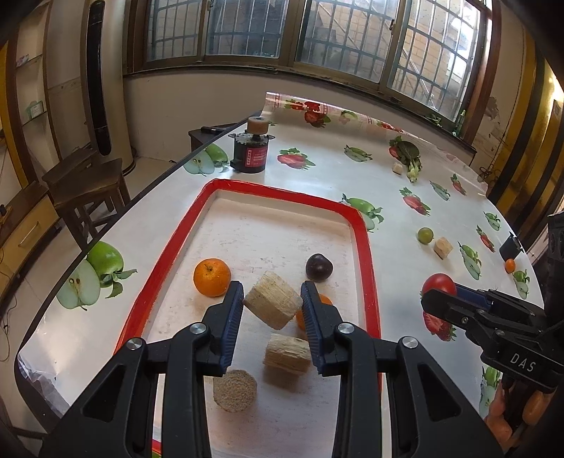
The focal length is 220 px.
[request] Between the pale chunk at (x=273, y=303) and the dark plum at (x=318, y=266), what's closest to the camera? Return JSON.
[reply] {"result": "pale chunk"}
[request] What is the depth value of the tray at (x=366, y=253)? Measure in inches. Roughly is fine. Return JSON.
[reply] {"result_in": 9}
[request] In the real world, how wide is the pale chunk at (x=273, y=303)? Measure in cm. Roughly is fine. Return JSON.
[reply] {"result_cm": 3}
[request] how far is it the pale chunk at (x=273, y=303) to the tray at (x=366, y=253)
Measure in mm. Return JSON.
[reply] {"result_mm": 162}
